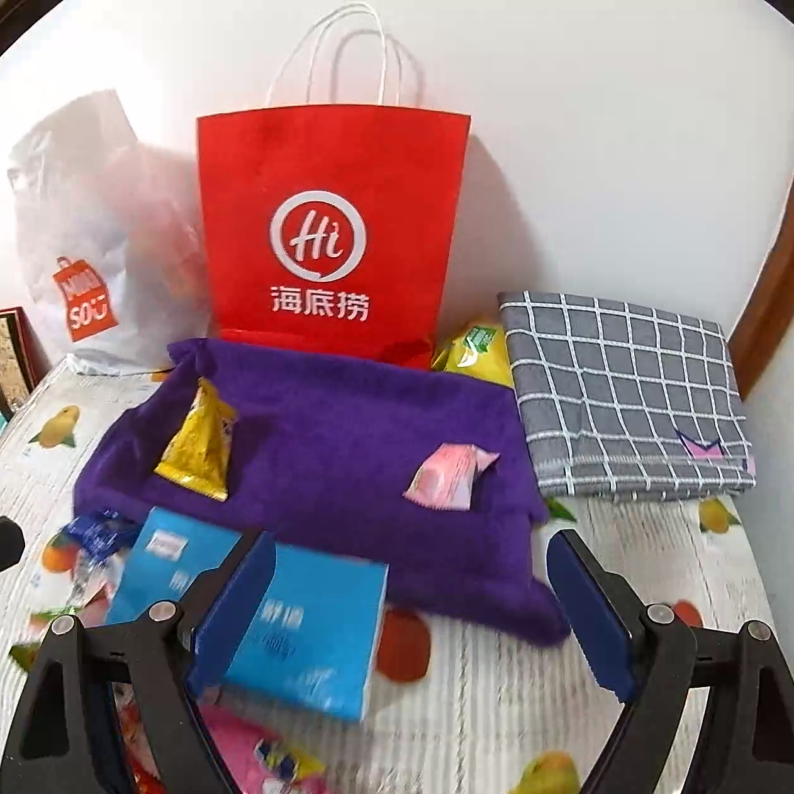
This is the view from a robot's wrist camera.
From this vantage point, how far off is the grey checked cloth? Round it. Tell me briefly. Around 37 cm.
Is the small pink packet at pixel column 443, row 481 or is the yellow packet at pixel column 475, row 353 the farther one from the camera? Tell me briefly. The yellow packet, I'd say.
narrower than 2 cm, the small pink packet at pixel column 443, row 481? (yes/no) No
